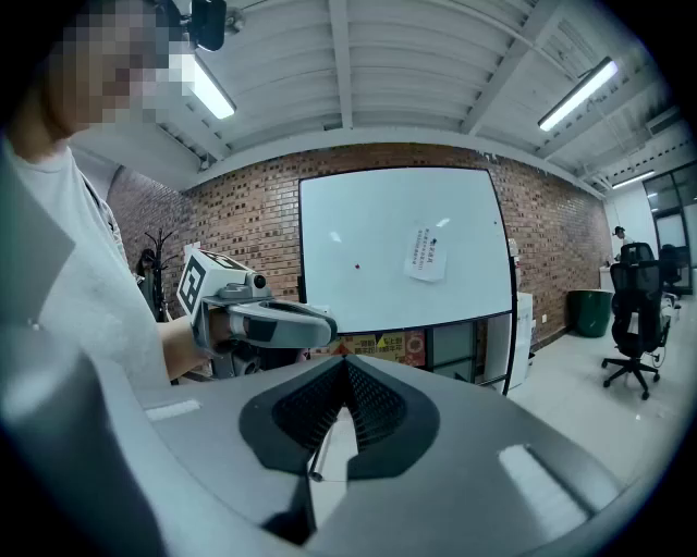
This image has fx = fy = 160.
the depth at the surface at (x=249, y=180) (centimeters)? 141.7
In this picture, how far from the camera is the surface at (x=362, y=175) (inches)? 31.9
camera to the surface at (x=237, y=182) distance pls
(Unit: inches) 56.1
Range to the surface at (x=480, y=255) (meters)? 0.734
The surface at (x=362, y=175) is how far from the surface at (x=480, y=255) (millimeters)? 770
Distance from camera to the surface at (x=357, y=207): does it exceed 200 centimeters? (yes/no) no
